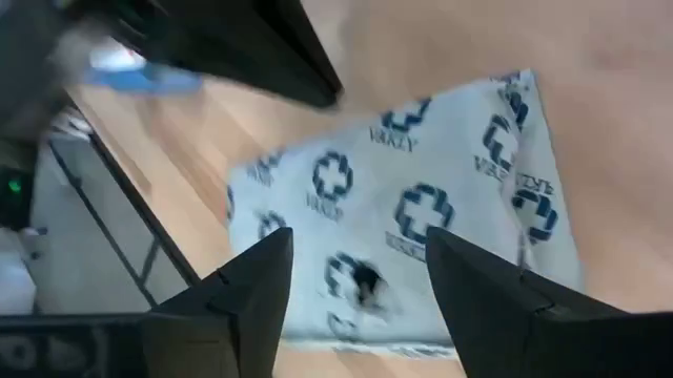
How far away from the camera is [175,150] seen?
0.934ft

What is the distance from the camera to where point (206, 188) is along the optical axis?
0.268m

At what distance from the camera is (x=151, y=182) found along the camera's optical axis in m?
0.312

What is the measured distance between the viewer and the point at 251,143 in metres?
0.233

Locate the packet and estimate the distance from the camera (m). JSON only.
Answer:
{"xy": [400, 219], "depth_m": 0.177}

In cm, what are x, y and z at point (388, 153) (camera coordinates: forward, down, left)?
(17.6, -1.9, -2.7)

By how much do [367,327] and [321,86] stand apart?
139 mm

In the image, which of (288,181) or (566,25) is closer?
(566,25)

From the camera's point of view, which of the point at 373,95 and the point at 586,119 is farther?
the point at 373,95

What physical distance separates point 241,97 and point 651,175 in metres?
0.220

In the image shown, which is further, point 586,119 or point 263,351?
point 586,119

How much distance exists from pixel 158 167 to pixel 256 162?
0.412ft

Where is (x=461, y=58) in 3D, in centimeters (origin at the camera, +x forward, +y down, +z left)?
(15.6, -6.1, -5.7)

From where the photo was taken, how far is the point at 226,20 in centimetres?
11.8

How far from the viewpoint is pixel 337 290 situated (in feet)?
0.681

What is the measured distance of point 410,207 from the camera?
17.3 centimetres

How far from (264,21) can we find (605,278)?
6.71 inches

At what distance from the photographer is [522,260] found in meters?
0.147
